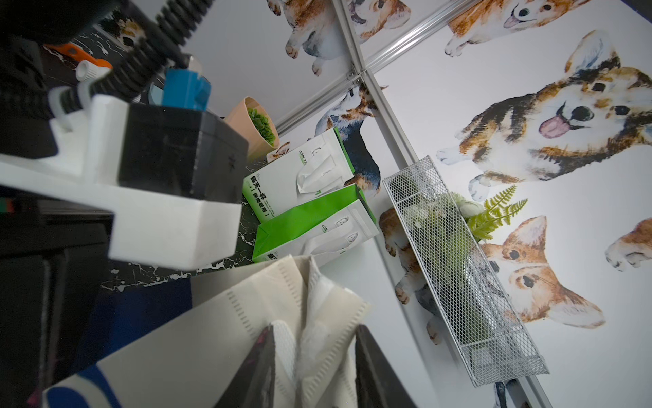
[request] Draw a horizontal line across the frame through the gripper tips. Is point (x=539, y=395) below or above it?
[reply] below
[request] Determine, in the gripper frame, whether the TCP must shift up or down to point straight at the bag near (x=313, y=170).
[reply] down
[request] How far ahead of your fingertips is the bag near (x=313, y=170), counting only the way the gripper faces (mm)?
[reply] 437
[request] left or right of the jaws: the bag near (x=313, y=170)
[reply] left
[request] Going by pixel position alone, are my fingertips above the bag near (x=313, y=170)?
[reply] no
